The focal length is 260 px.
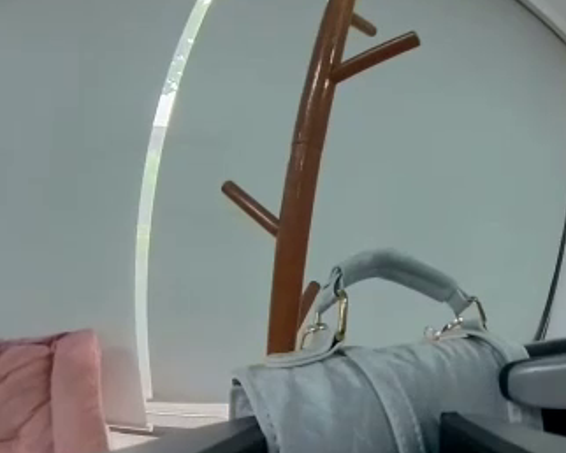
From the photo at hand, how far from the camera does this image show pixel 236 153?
739mm

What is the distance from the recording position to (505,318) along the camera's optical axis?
819 millimetres

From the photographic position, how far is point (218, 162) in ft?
2.414

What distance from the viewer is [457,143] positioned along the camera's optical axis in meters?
0.805

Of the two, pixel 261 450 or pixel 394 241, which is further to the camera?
pixel 394 241

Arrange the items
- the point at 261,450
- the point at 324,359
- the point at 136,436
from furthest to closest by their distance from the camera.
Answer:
the point at 136,436, the point at 324,359, the point at 261,450

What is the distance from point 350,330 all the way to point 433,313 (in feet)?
1.055

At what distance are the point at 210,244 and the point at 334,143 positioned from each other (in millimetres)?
445

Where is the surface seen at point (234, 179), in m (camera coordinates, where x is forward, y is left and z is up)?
(0.737, 0.128, 0.123)

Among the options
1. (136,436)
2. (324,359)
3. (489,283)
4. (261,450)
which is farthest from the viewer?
(489,283)

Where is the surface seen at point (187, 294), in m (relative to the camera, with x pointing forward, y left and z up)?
(0.718, 0.264, -0.173)

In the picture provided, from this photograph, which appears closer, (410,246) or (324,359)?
(324,359)

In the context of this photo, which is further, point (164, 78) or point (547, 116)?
point (547, 116)

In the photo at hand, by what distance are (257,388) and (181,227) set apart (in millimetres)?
680

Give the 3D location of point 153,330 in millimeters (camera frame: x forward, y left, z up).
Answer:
(706, 373, -271)

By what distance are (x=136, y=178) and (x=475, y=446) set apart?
2.721 feet

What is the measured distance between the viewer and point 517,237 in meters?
0.826

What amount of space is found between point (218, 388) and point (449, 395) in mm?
794

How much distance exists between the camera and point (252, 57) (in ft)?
2.459

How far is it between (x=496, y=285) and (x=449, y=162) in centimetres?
54.0

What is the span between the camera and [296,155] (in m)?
0.266

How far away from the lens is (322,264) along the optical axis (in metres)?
0.755

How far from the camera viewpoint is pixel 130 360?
69.5cm
